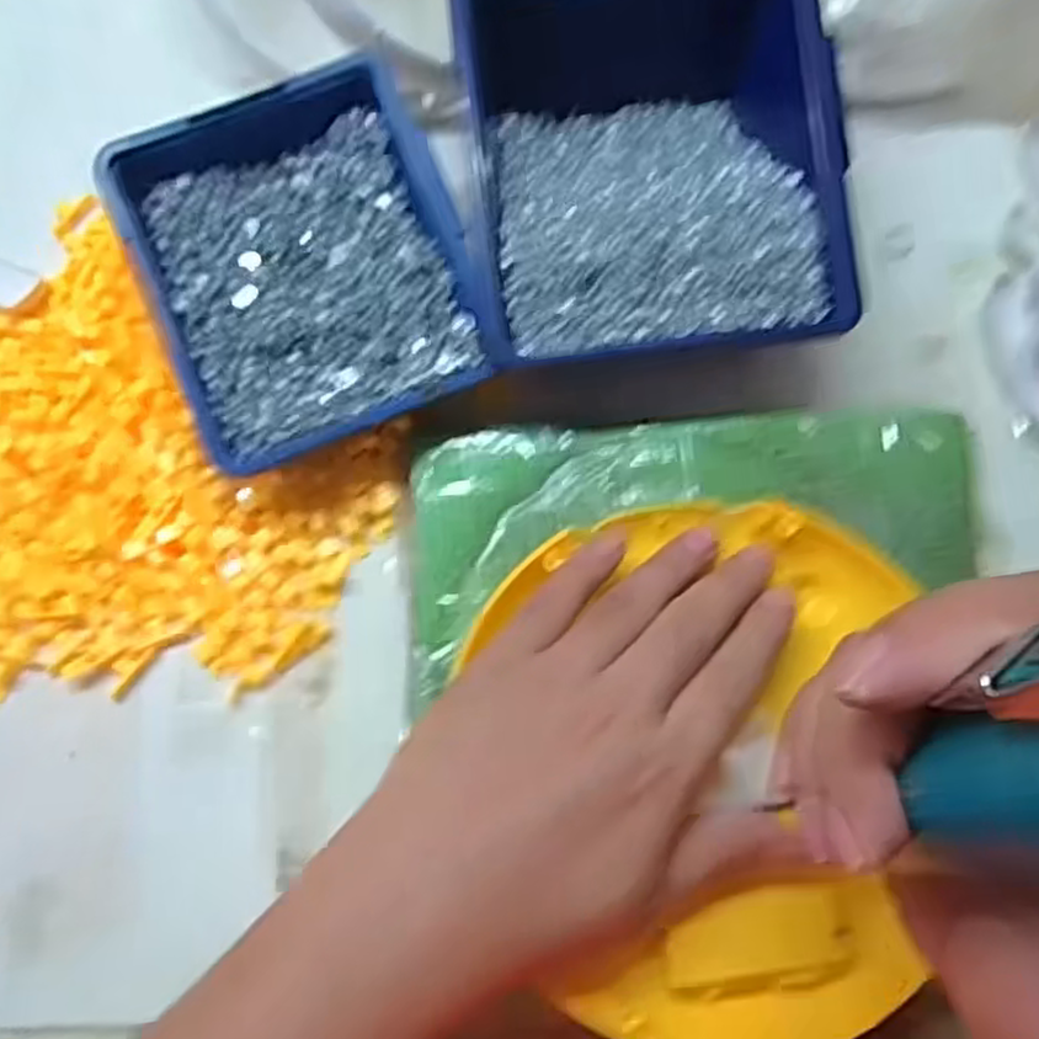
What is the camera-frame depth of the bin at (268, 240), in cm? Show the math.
Edges: (239, 98), (375, 426)
True span across the view ≈ 14.2 cm
Span in pixels = sqrt((375 - 239)^2 + (426 - 98)^2) = 355 px
Focal length ≈ 890 px
Depth = focal length * true span / span in pixels = 890 * 14.2 / 355 = 35.6 cm
